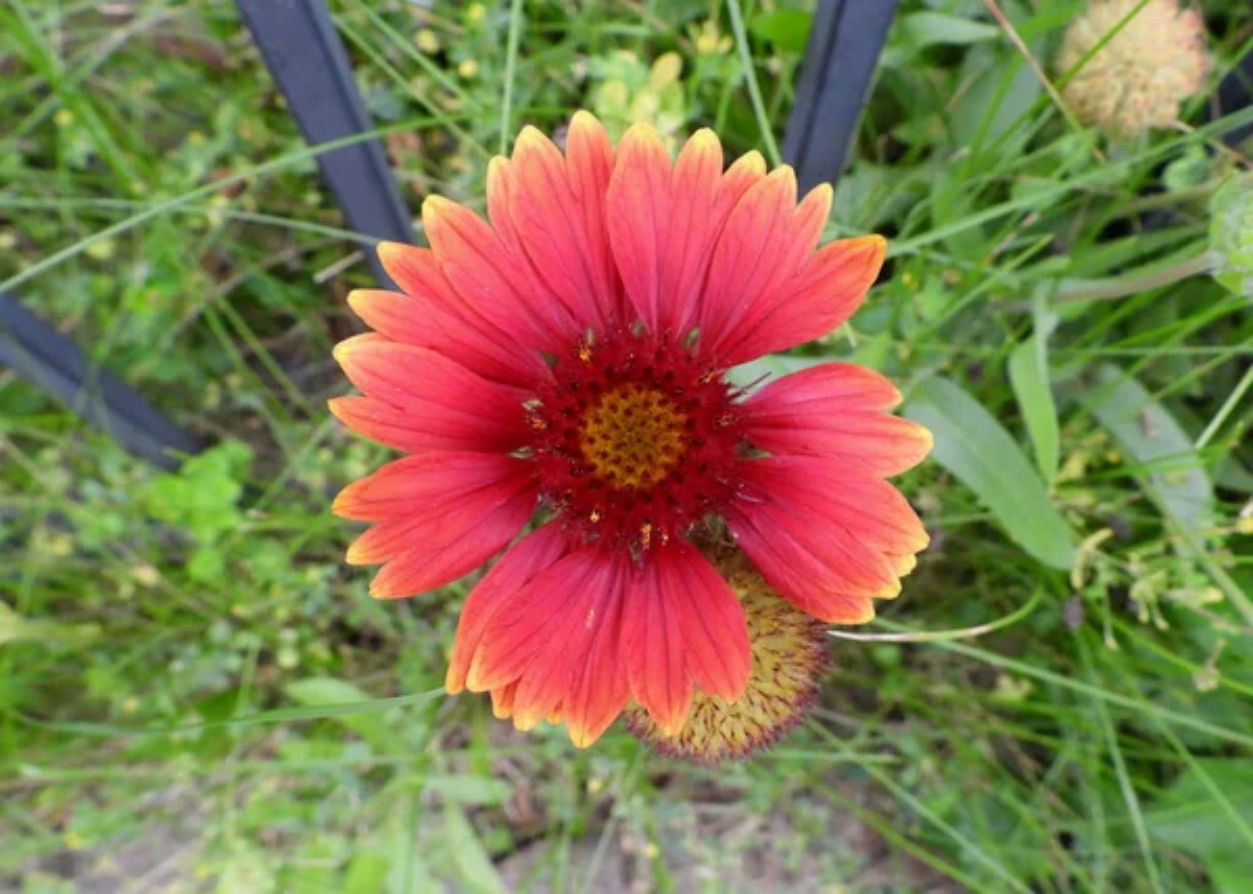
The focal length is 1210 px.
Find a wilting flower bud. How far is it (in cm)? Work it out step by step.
Location: (765, 679)
Edge pixels: (696, 759), (796, 608)
Size in the image = sqrt((796 - 696)**2 + (759 - 608)**2) = 181 px
Real size ~ 2.3 cm
Distance = focal length * real size / size in the image = 1210 * 2.3 / 181 = 15.4 cm
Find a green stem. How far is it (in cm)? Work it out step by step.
Location: (1137, 283)
Edge pixels: (1053, 301), (1216, 262)
Size in the image = sqrt((1216 - 1053)**2 + (301 - 262)**2) = 168 px
Real size ~ 2.3 cm
Distance = focal length * real size / size in the image = 1210 * 2.3 / 168 = 16.6 cm
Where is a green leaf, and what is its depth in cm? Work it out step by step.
Location: (993, 468)
Edge pixels: (919, 383), (1072, 565)
Size in the image = sqrt((1072 - 919)**2 + (565 - 383)**2) = 238 px
Real size ~ 3.4 cm
Distance = focal length * real size / size in the image = 1210 * 3.4 / 238 = 17.3 cm
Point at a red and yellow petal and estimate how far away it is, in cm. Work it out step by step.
Location: (560, 218)
Edge pixels: (537, 130), (589, 326)
Size in the image = sqrt((589 - 537)**2 + (326 - 130)**2) = 203 px
Real size ~ 2.4 cm
Distance = focal length * real size / size in the image = 1210 * 2.4 / 203 = 14.3 cm
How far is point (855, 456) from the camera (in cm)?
14.0
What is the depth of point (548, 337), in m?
0.15
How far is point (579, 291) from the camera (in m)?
0.15
